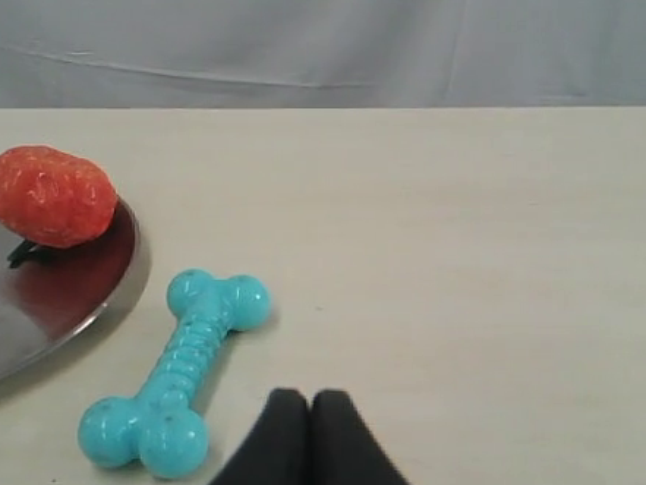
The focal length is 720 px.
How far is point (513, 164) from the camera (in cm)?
58.9
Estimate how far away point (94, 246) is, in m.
0.490
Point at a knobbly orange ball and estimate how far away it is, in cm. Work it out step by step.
Location: (52, 195)
Endpoints: (33, 240), (63, 153)
Span in the image = sqrt((63 - 33)^2 + (240 - 153)^2) = 92 px
Physical span ≈ 6.1 cm
Depth = focal length * physical span / span in the image = 720 * 6.1 / 92 = 47.7 cm
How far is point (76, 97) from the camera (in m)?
1.171
